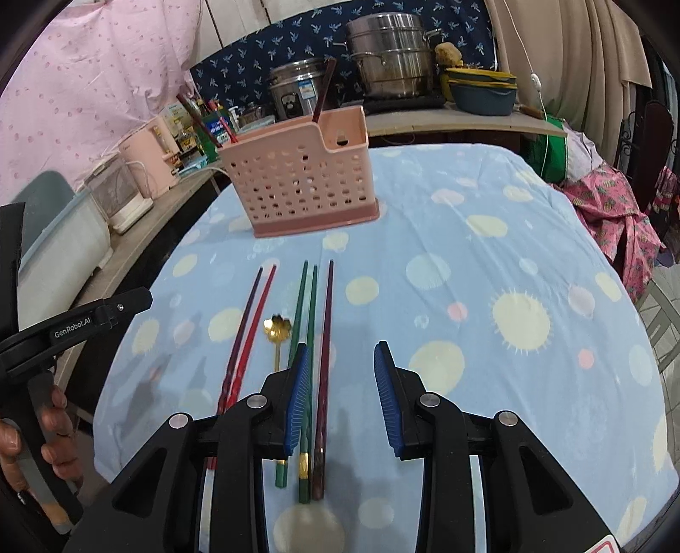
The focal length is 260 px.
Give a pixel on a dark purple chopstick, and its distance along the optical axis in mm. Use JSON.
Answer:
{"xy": [238, 335], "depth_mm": 255}

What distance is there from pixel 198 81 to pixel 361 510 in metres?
1.609

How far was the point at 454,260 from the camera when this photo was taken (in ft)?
0.850

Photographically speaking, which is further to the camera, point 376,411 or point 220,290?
point 220,290

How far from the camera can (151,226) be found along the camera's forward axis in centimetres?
46.1

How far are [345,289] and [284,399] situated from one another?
0.192 metres

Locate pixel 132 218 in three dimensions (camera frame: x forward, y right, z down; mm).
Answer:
(533, -570, -185)

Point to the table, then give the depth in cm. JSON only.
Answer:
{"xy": [531, 238], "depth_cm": 25.4}

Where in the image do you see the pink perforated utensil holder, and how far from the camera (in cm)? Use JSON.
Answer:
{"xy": [304, 187], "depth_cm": 30.7}

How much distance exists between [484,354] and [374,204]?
0.754ft

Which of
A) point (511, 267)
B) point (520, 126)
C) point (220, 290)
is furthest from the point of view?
point (520, 126)

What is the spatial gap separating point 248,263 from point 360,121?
236 millimetres

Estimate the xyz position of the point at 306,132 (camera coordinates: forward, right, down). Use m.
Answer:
(0.254, -0.039, -0.168)

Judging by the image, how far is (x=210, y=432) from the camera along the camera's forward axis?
0.066m

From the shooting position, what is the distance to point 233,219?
42.8cm

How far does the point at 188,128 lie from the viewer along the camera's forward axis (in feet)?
3.039

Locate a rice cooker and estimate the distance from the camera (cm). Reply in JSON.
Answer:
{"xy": [298, 92], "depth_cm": 74.8}

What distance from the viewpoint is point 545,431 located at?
0.129 metres

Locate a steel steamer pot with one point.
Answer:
(389, 60)

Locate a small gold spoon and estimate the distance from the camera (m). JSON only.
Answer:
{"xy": [275, 330], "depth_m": 0.243}

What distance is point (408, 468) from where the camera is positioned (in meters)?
0.145

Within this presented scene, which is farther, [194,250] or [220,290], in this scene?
[194,250]

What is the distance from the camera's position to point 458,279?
242 millimetres
